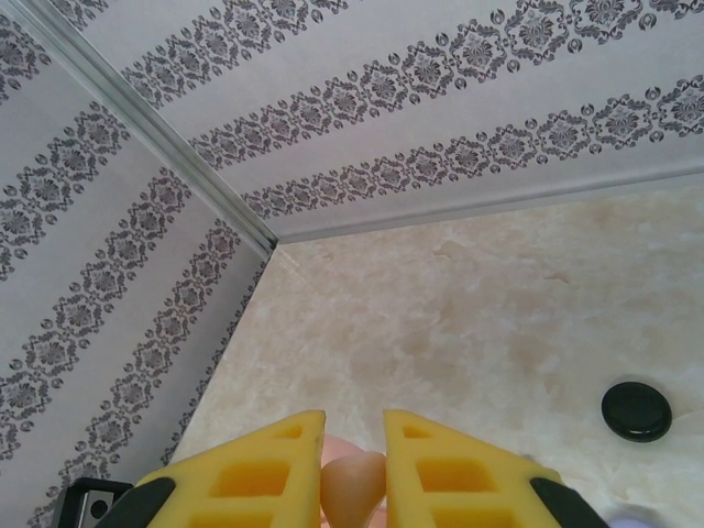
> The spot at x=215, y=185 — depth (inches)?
Roughly 31.1 inches from the viewpoint.
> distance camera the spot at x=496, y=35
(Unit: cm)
44.1 centimetres.
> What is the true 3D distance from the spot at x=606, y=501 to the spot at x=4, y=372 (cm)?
Roughly 67.1 centimetres.
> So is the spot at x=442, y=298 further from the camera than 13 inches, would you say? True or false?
true
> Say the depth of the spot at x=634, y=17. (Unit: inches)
Estimated at 15.4 inches.
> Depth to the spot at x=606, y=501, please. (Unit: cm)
Its depth is about 34.0 centimetres.
